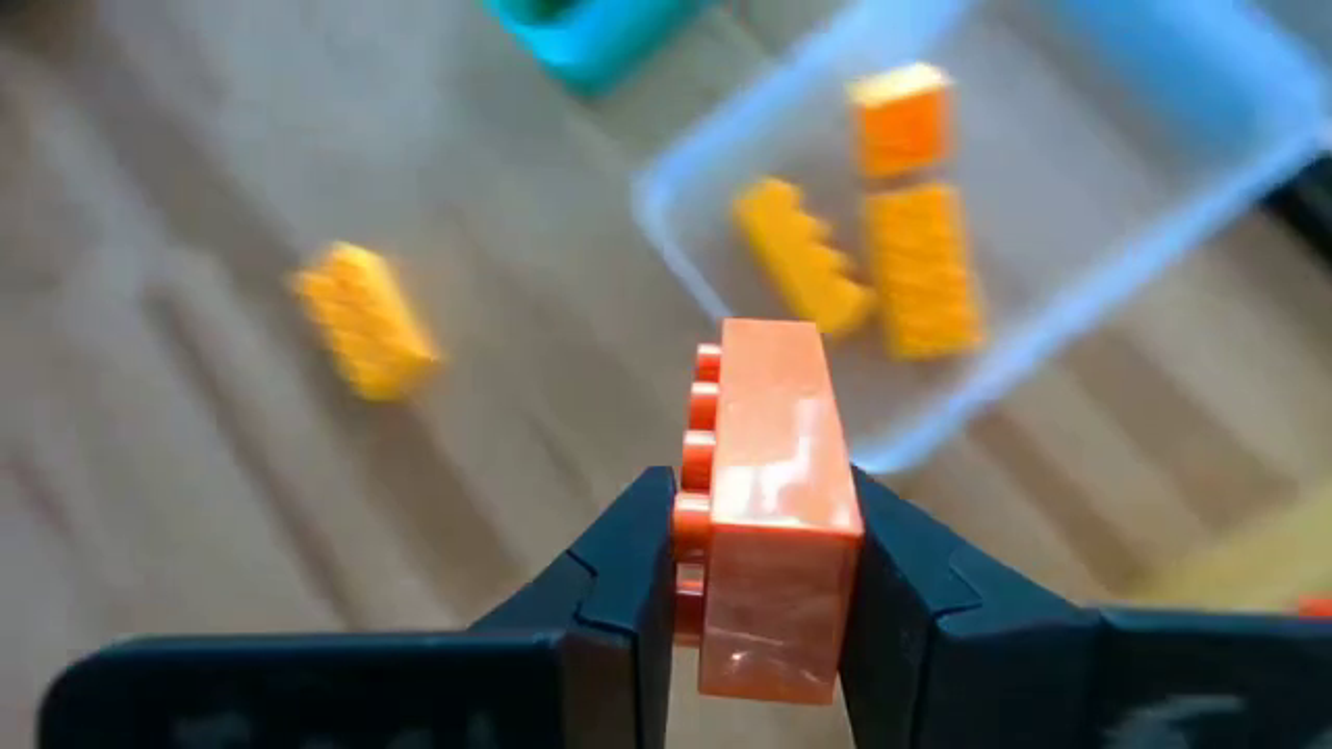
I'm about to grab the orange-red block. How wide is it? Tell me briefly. The orange-red block is roughly 2.2 centimeters across.
